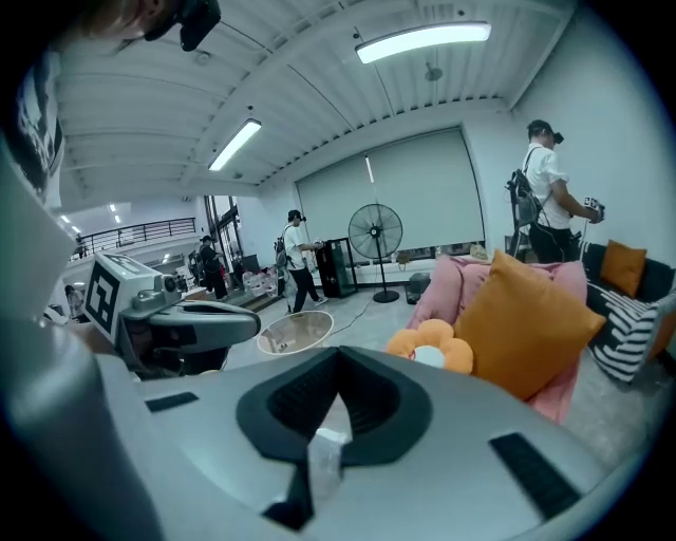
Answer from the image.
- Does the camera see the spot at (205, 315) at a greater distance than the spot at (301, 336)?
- no
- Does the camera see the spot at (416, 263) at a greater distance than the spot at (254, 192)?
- no
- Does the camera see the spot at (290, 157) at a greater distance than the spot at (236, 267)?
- no
